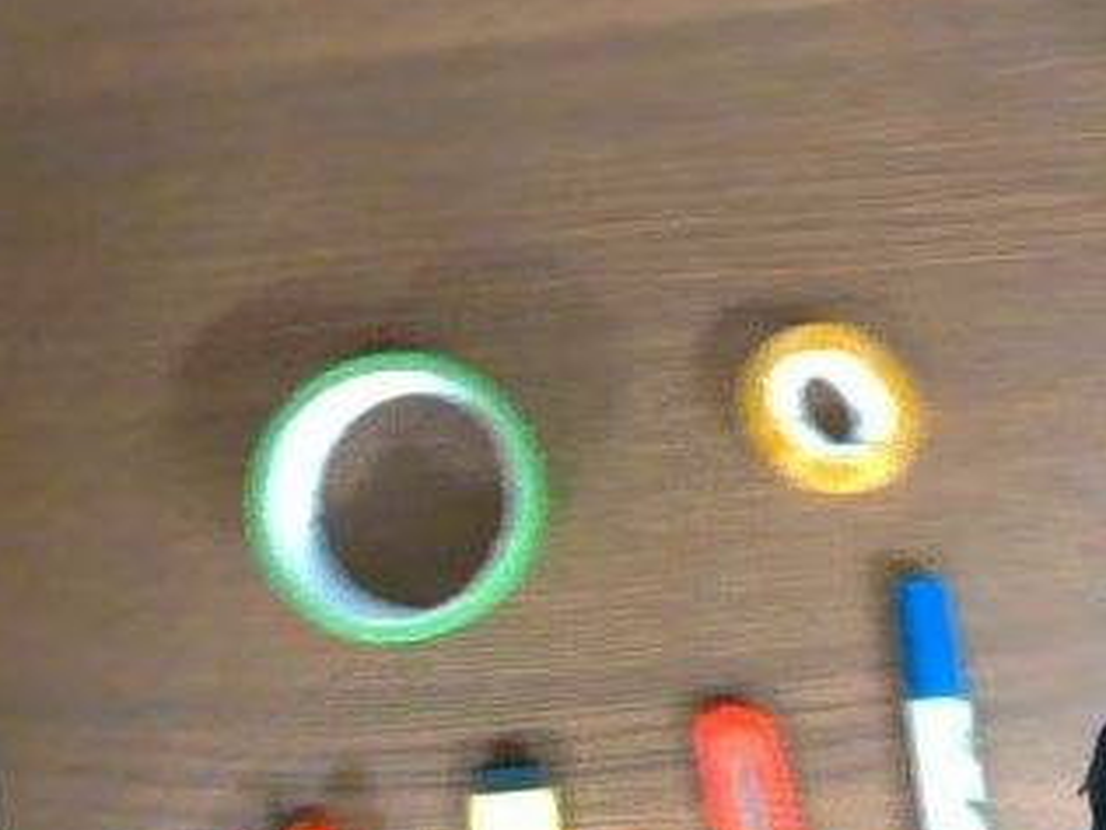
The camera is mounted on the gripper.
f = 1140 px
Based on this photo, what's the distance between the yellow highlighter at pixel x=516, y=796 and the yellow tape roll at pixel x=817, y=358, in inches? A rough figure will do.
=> 7 in.
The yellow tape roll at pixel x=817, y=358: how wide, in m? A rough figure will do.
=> 0.06 m.
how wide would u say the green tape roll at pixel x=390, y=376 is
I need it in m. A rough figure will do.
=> 0.09 m.
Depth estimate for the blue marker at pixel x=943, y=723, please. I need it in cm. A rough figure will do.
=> 36 cm.
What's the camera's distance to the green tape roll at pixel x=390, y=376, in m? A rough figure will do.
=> 0.36 m.
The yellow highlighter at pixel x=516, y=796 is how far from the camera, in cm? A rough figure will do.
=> 37 cm.
